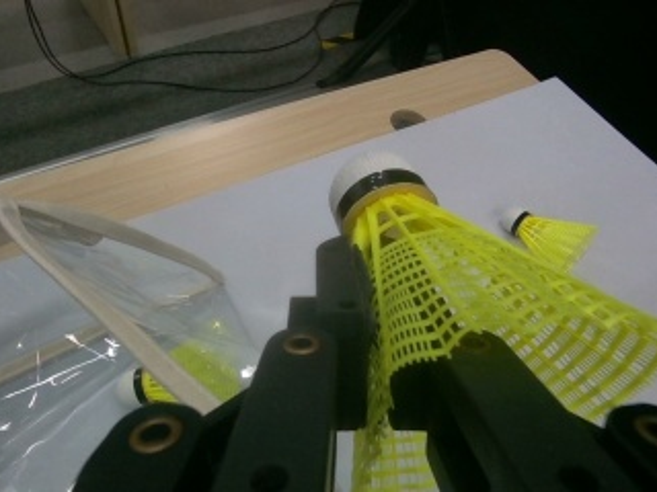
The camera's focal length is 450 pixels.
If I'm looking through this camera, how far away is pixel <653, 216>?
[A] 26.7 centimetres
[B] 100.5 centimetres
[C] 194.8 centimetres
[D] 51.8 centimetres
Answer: D
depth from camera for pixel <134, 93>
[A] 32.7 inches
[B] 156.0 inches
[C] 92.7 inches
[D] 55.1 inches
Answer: D
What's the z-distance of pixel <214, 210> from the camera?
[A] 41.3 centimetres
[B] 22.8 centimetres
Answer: A
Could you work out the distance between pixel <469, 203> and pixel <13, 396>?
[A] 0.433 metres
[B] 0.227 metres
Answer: A
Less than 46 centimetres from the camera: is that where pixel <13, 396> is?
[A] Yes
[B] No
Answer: A
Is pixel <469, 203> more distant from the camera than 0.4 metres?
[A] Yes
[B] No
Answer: A
